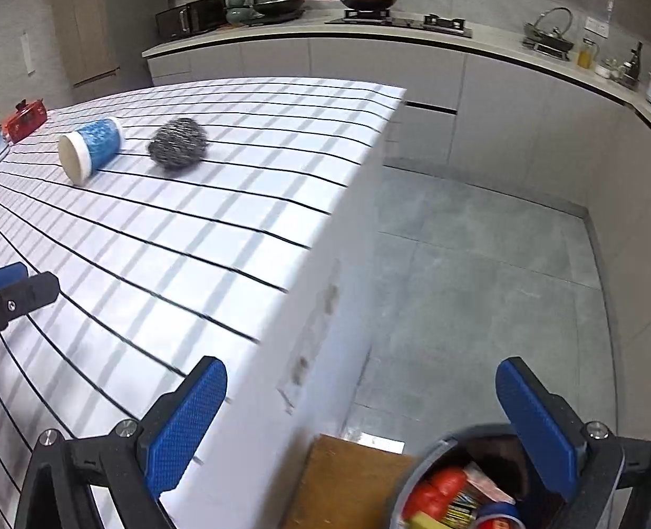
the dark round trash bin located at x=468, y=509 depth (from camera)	33.7 centimeters
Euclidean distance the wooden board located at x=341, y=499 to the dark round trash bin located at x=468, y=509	21.3 centimeters
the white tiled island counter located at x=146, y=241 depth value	23.6 centimeters
